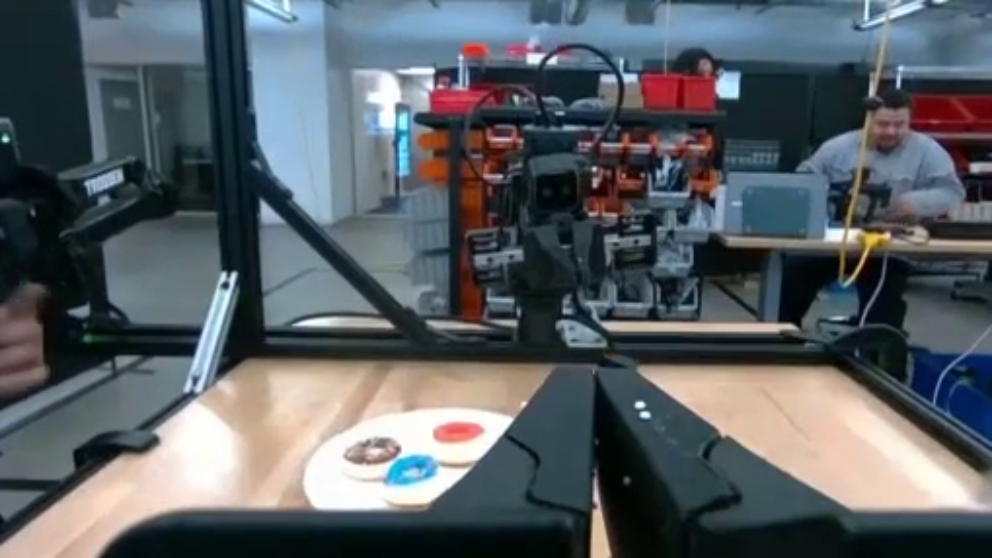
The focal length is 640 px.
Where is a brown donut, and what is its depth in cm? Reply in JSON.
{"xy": [373, 451], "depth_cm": 50.7}
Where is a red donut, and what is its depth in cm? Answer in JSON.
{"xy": [458, 432], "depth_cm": 53.7}
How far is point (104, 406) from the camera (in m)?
2.49
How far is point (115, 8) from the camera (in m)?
4.72
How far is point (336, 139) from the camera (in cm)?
490.7
